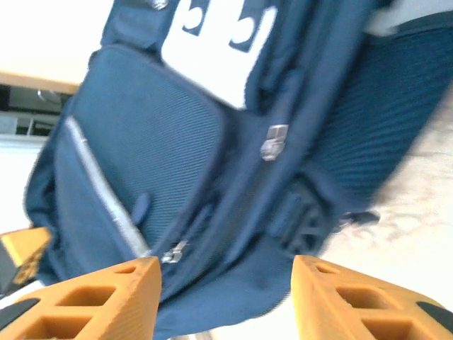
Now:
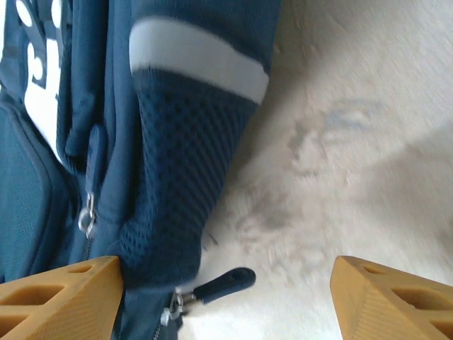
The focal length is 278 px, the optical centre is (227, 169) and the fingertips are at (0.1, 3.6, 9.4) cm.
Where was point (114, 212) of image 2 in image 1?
[305, 140]
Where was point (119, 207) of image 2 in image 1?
[311, 137]
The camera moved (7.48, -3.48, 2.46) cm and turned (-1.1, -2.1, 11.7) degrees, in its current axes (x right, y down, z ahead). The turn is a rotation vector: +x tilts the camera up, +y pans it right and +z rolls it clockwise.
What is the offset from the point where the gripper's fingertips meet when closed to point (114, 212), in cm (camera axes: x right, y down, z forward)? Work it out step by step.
In image 1: (305, 140)
Lens distortion: small
Corrected for the turn = (305, 140) rotated by (1.1, 2.1, -11.7) degrees = (308, 118)
Disparity in x = 308 - 114 = 194 px
Pixels from centre = 308 - 227 = 81 px
Depth = (focal length × move right - pixels from centre × move ahead) / disparity = (278 × 7.48 - 81 × 2.46) / 194 = (2079.44 - 199.26) / 194 = 1880.18 / 194 = 9.7 cm
Right of the camera = (x - centre x) × depth / focal length = (114 - 227) × 9.7 / 278 = -3.9 cm
Down from the camera = (y - centre y) × depth / focal length = (212 - 169) × 9.7 / 278 = 1.5 cm
Offset = (right, down, depth) - fingertips = (-3.9, 1.5, 9.7) - (0.1, 3.6, 9.4) = (-4.0, -2.1, 0.3) cm
Between the fingers? maybe
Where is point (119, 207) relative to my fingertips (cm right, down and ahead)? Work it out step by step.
In image 1: (311, 137)
Lens distortion: small
Corrected for the turn = (311, 137) rotated by (1.1, 2.1, -11.7) degrees = (314, 114)
Disparity in x = 314 - 119 = 195 px
Pixels from centre = 314 - 227 = 87 px
Depth = (focal length × move right - pixels from centre × move ahead) / disparity = (278 × 7.48 - 87 × 2.46) / 195 = (2079.44 - 214.02) / 195 = 1865.42 / 195 = 9.6 cm
Right of the camera = (x - centre x) × depth / focal length = (119 - 227) × 9.6 / 278 = -3.7 cm
Down from the camera = (y - centre y) × depth / focal length = (207 - 169) × 9.6 / 278 = 1.3 cm
Offset = (right, down, depth) - fingertips = (-3.7, 1.3, 9.6) - (0.1, 3.6, 9.4) = (-3.8, -2.3, 0.2) cm
Between the fingers? no
